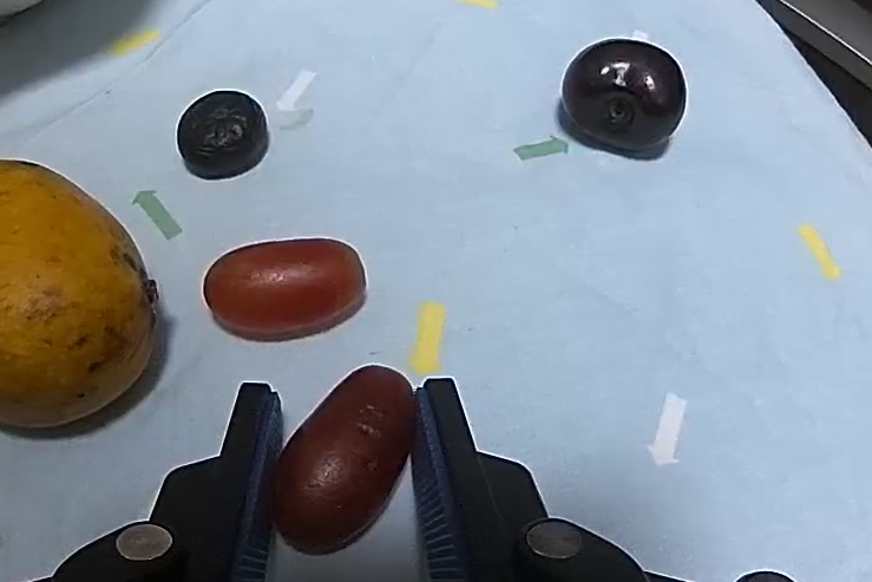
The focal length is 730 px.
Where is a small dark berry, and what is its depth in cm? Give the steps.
Pixel: (223, 133)
Edge pixels: (177, 135), (268, 135)
Span in pixels = 268 - 177 = 91 px
True span ≈ 2.2 cm
Distance = focal length · true span / span in pixels = 730 · 2.2 / 91 = 17.6 cm
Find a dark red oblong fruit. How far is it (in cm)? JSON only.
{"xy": [343, 458], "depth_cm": 10.8}
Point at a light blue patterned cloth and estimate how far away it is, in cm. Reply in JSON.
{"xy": [628, 320], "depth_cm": 13.7}
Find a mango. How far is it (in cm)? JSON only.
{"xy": [2, 291], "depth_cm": 11.0}
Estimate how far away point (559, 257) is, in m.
0.147
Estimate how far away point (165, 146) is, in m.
0.173
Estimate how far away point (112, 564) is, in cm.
7.0
